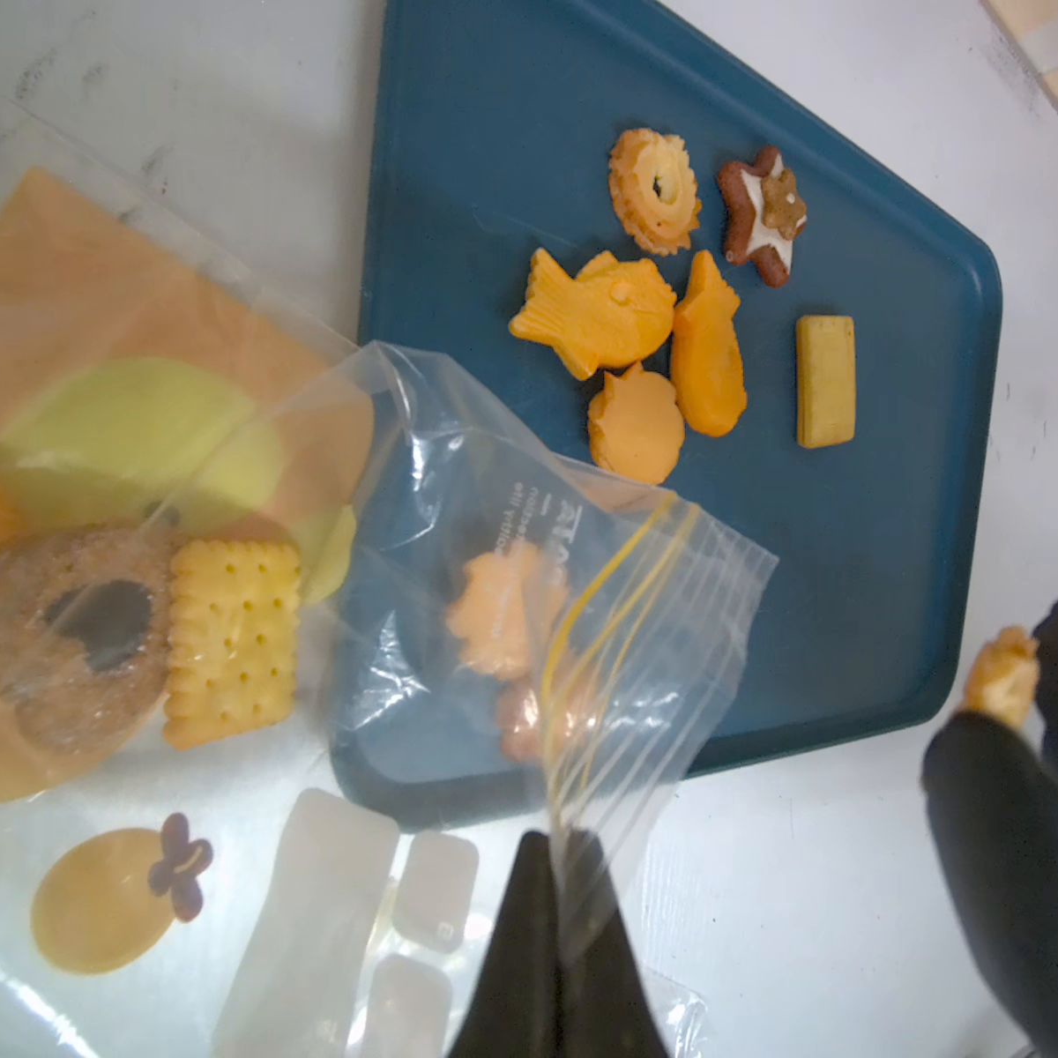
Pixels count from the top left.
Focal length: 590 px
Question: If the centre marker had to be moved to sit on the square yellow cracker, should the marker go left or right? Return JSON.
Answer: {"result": "left"}

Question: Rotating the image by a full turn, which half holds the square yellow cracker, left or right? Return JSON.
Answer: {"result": "left"}

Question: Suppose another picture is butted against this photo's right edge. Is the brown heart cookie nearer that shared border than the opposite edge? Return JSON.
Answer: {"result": "no"}

